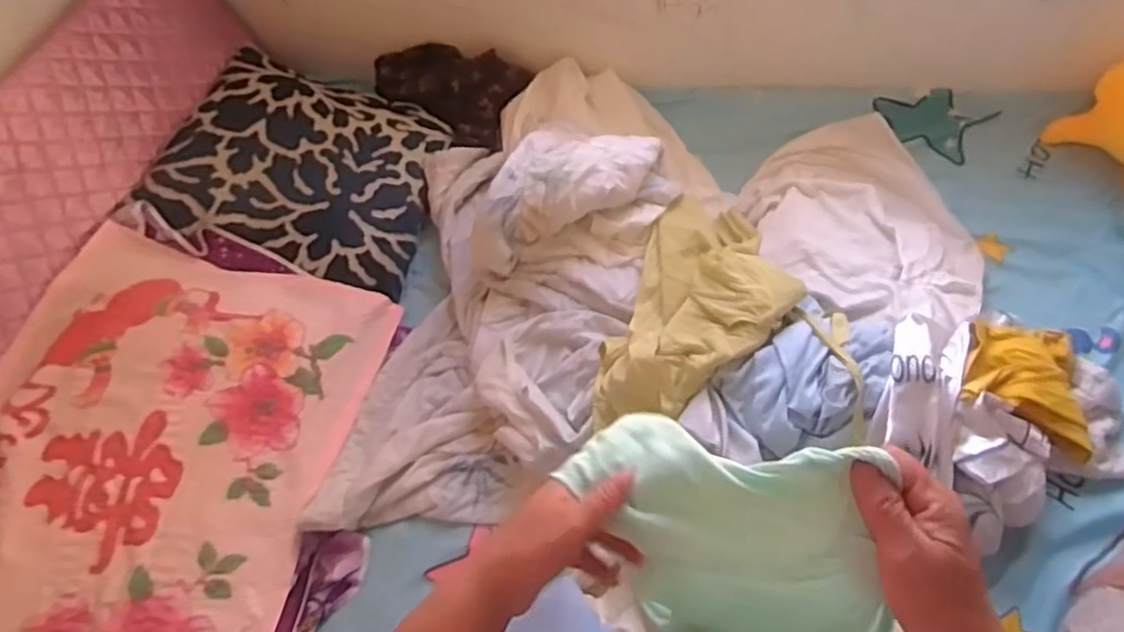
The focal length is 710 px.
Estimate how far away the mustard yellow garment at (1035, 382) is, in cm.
93.6
